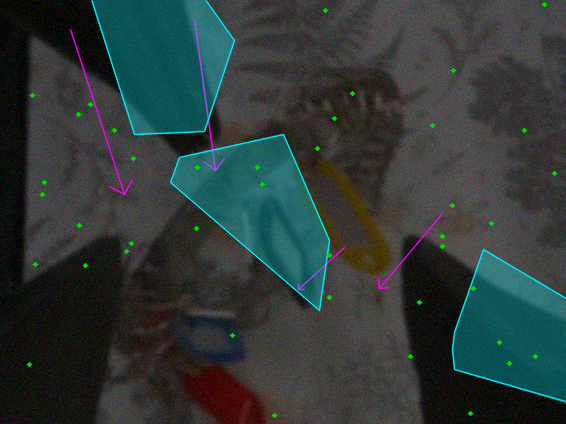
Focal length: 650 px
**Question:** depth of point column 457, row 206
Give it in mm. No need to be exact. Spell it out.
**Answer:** three hundred thirty millimetres

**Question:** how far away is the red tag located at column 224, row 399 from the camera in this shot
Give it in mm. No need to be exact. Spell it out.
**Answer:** two hundred eighty-nine millimetres

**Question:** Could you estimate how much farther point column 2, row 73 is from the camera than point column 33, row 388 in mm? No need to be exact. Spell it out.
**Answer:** three hundred twelve millimetres

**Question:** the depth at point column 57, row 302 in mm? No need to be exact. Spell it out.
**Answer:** one hundred two millimetres

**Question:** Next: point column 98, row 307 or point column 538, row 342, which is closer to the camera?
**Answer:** point column 538, row 342

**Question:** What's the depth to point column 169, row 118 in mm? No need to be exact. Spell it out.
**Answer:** one hundred seventy millimetres

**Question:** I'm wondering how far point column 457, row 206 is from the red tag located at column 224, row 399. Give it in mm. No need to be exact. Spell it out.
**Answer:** one hundred forty-eight millimetres

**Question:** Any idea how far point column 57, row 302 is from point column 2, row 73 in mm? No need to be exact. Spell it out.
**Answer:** three hundred fifty-one millimetres

